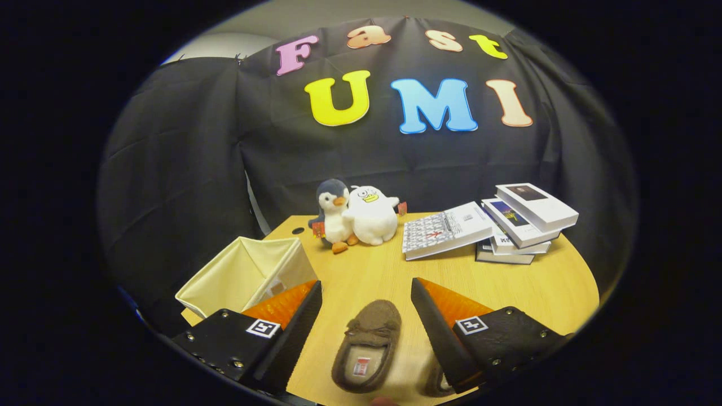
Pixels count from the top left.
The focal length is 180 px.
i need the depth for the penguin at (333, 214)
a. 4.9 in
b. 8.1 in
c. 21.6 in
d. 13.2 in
c
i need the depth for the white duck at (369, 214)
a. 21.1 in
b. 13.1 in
a
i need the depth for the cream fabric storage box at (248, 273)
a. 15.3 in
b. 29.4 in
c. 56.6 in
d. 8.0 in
a
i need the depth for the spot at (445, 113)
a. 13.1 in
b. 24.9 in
b
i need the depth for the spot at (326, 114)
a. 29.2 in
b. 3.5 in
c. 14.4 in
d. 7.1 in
a
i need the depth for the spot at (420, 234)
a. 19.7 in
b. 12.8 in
a
